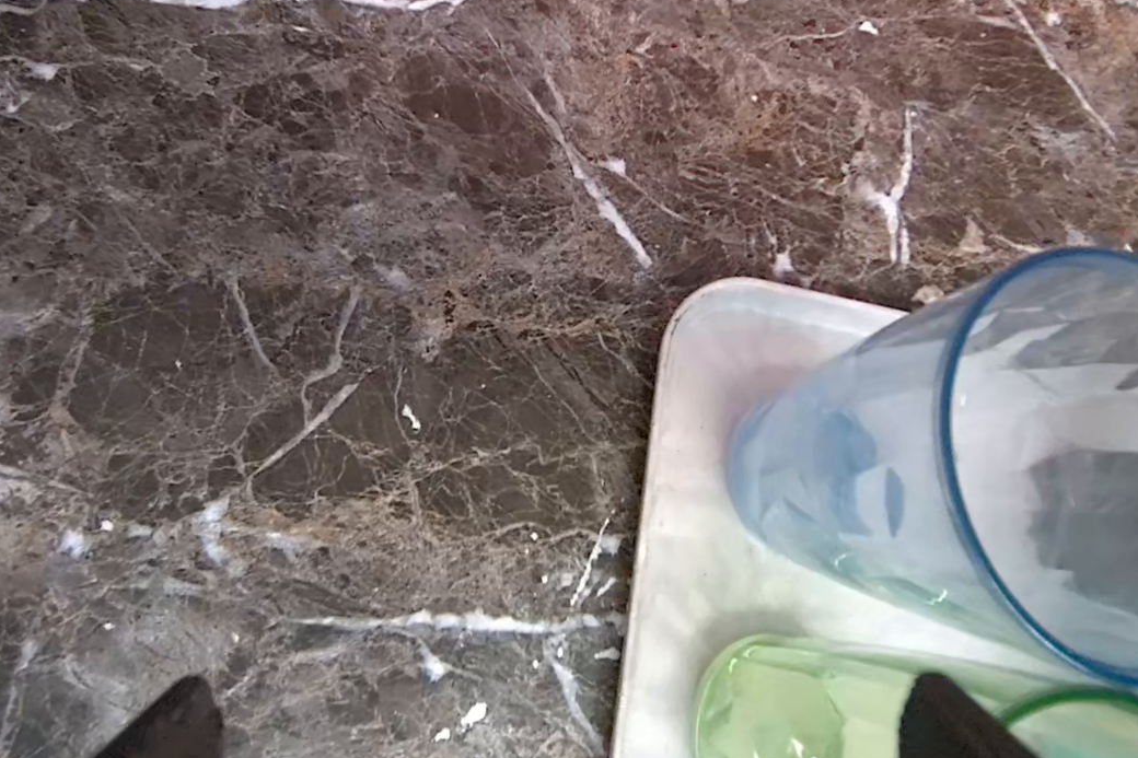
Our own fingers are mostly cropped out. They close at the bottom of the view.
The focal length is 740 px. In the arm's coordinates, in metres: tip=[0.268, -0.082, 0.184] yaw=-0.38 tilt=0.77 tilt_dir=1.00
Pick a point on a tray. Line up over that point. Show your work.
Tray: pixel (717, 592)
Spot straight below the gripper: (466, 597)
Gap right in the image ≈ 0.090 m
Gap up in the image ≈ 0.001 m
Image right, in the arm's axes = (cos(yaw), sin(yaw)) = (cos(-0.38), sin(-0.38)) = (0.929, -0.371)
Image up, in the arm's axes = (-sin(yaw), cos(yaw)) = (0.371, 0.929)
Move = gap right × image right + gap up × image up = 0.090 × (0.929, -0.371) + 0.001 × (0.371, 0.929) = (0.084, -0.032) m
New position = tip + move = (0.268, -0.082) + (0.084, -0.032) = (0.352, -0.114) m
Distance to move = √(0.084² + (-0.032)²) = 0.090 m
Lined up already (within 0.02 m)? 0.090 ≥ 0.02, so no
